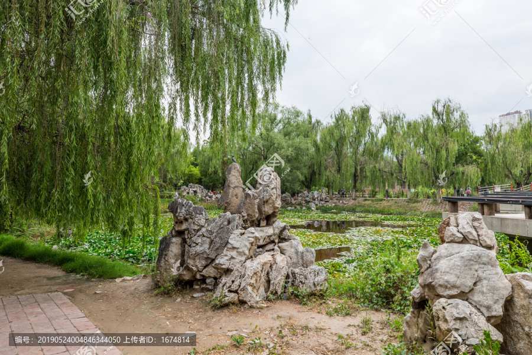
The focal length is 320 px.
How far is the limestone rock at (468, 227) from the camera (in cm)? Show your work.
Opposite edges: (462, 214), (471, 244)
Physical size ≈ 28.9 cm
Size in pixels = √((471 − 462)² + (244 − 214)²) = 31 px
Distance = focal length × physical size ÷ size in pixels = 320 × 28.9 ÷ 31 = 298.3 cm
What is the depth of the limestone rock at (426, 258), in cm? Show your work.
Opposite edges: (431, 246), (420, 272)
Physical size ≈ 26.3 cm
Size in pixels = √((431 − 420)² + (272 − 246)²) = 28 px
Distance = focal length × physical size ÷ size in pixels = 320 × 26.3 ÷ 28 = 300.6 cm
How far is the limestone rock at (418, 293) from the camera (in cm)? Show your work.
Opposite edges: (417, 284), (424, 300)
Physical size ≈ 15.9 cm
Size in pixels = √((424 − 417)² + (300 − 284)²) = 17 px
Distance = focal length × physical size ÷ size in pixels = 320 × 15.9 ÷ 17 = 299.3 cm
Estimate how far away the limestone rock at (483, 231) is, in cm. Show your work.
Opposite edges: (477, 213), (491, 250)
Physical size ≈ 36.3 cm
Size in pixels = √((491 − 477)² + (250 − 213)²) = 40 px
Distance = focal length × physical size ÷ size in pixels = 320 × 36.3 ÷ 40 = 290.4 cm
